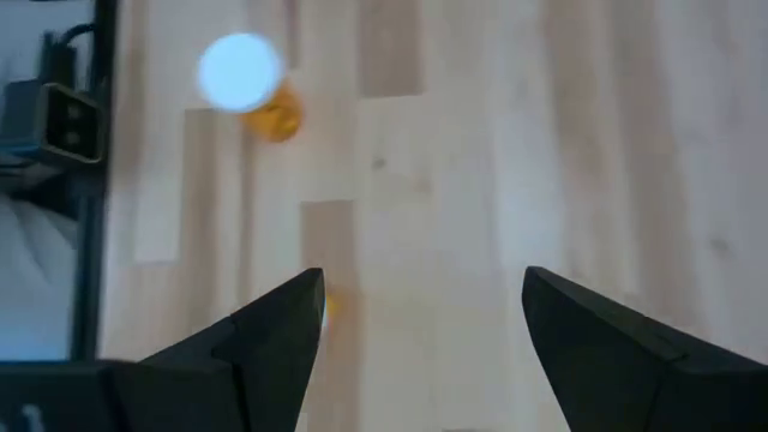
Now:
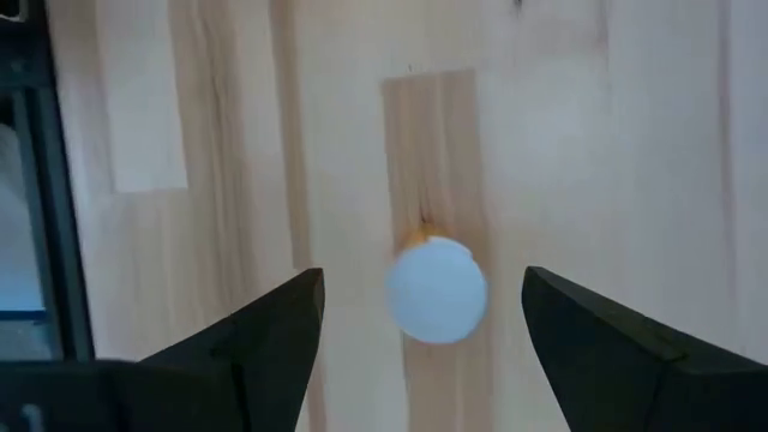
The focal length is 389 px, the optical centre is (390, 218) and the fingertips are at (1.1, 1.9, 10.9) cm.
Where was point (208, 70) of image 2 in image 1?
[201, 189]
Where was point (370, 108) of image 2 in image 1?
[292, 218]
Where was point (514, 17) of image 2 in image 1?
[376, 172]
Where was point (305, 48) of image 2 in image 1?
[259, 181]
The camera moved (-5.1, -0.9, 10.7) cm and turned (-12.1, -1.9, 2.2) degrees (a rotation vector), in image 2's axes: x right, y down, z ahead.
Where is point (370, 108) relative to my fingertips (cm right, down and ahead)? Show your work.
Same point in image 1: (292, 218)
Lens distortion: small
With the camera's turn undone = (292, 218) rotated by (12.1, 1.9, -2.2) degrees = (302, 139)
Parallax in x = 302 − 370 = -68 px
Pixels from centre = 302 − 390 = -88 px
Depth = (focal length × move right − pixels from centre × move ahead) ÷ parallax = (389 × (-5.1) − (-88) × 10.7) ÷ (-68) = (-1983.9 − (-941.6)) ÷ (-68) = -1042.3 ÷ (-68) = 15.3 cm
Right of the camera = (x − centre x) × depth ÷ focal length = (370 − 390) × 15.3 ÷ 389 = -0.8 cm
Down from the camera = (y − centre y) × depth ÷ focal length = (108 − 218) × 15.3 ÷ 389 = -4.3 cm
Offset = (right, down, depth) − fingertips = (-0.8, -4.3, 15.3) − (1.1, 1.9, 10.9) = (-1.9, -6.2, 4.4) cm
Between the fingers? no
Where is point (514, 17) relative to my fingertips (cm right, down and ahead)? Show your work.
Same point in image 1: (376, 172)
Lens distortion: small
With the camera's turn undone = (376, 172) rotated by (12.1, 1.9, -2.2) degrees = (385, 86)
Parallax in x = 385 − 514 = -129 px
Pixels from centre = 385 − 390 = -5 px
Depth = (focal length × move right − pixels from centre × move ahead) ÷ parallax = (389 × (-5.1) − (-5) × 10.7) ÷ (-129) = (-1983.9 − (-53.5)) ÷ (-129) = -1930.4 ÷ (-129) = 15.0 cm
Right of the camera = (x − centre x) × depth ÷ focal length = (514 − 390) × 15.0 ÷ 389 = 4.8 cm
Down from the camera = (y − centre y) × depth ÷ focal length = (17 − 218) × 15.0 ÷ 389 = -7.8 cm
Offset = (right, down, depth) − fingertips = (4.8, -7.8, 15.0) − (1.1, 1.9, 10.9) = (3.7, -9.7, 4.1) cm
Between the fingers? no
